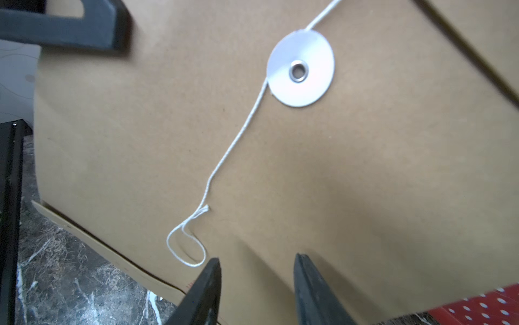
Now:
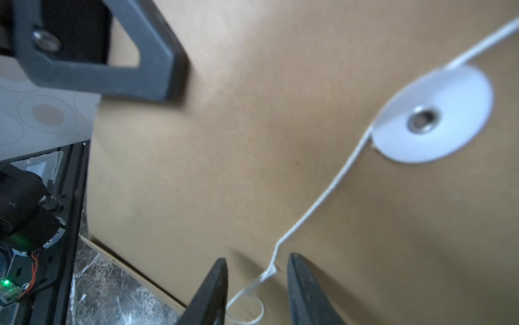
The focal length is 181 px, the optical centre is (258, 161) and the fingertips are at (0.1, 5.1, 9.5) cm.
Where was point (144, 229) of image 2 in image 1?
[100, 187]
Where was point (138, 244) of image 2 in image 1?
[95, 205]
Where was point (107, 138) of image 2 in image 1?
[53, 92]
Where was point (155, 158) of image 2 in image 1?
[106, 108]
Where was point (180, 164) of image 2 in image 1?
[129, 112]
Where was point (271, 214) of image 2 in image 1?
[210, 159]
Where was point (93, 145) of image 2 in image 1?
[36, 103]
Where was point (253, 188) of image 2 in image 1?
[193, 134]
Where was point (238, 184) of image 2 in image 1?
[180, 130]
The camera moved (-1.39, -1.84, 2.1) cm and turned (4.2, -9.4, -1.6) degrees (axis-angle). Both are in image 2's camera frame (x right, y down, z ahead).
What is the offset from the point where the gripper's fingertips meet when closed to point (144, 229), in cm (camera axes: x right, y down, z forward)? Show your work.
In image 1: (100, 187)
Lens distortion: small, but non-square pixels can throw off triangulation
Depth: about 12.3 cm
Right of the camera: about -7.8 cm
Down from the camera: about 4.3 cm
Offset = (right, down, depth) - fingertips = (-7.8, 4.3, 12.3) - (0.1, 5.1, 9.5) = (-7.9, -0.8, 2.8) cm
Between the fingers? no
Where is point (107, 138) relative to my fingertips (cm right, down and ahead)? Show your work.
In image 1: (53, 92)
Lens distortion: small, but non-square pixels can throw off triangulation
Depth: about 9.9 cm
Right of the camera = (x - centre x) * depth / focal length = (107 - 258) * 9.9 / 181 = -8.3 cm
Down from the camera = (y - centre y) * depth / focal length = (138 - 161) * 9.9 / 181 = -1.3 cm
Offset = (right, down, depth) - fingertips = (-8.3, -1.3, 9.9) - (0.1, 5.1, 9.5) = (-8.4, -6.4, 0.4) cm
Between the fingers? no
